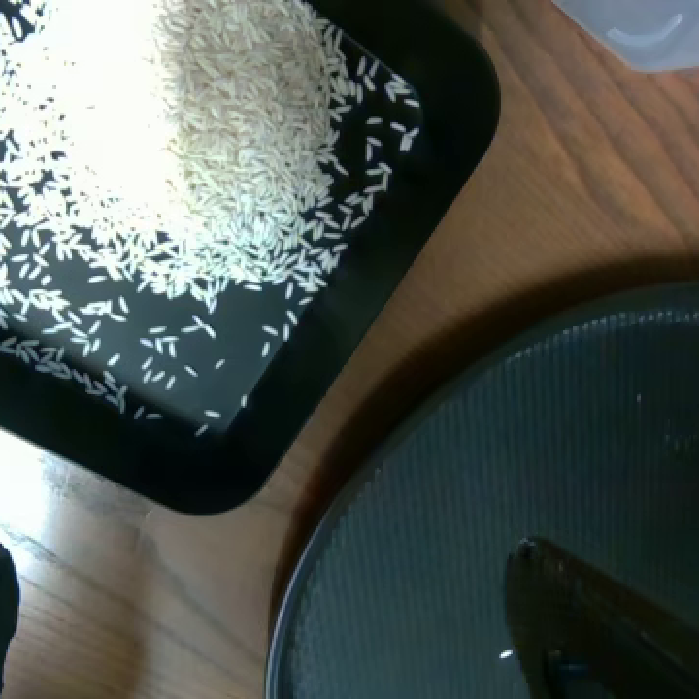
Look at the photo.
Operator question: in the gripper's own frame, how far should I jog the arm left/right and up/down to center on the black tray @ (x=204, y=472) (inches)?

0.9 in to the left / 3.2 in down

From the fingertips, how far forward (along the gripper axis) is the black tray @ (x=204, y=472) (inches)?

5.2 in

